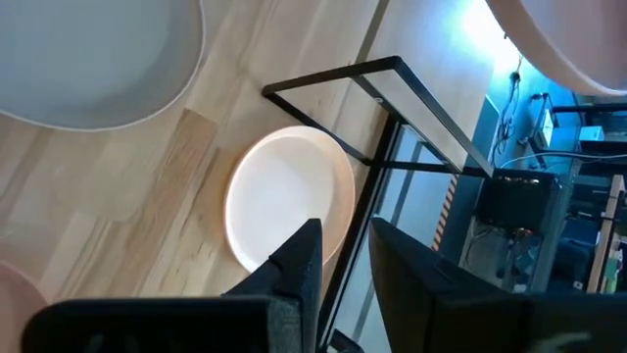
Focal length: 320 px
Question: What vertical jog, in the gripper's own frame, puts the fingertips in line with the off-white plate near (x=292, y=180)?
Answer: Down by 8.7 centimetres

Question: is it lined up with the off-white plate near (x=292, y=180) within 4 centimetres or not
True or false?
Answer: False

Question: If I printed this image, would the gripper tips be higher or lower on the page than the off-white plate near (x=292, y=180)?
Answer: Lower

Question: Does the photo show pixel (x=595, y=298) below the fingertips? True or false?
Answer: True

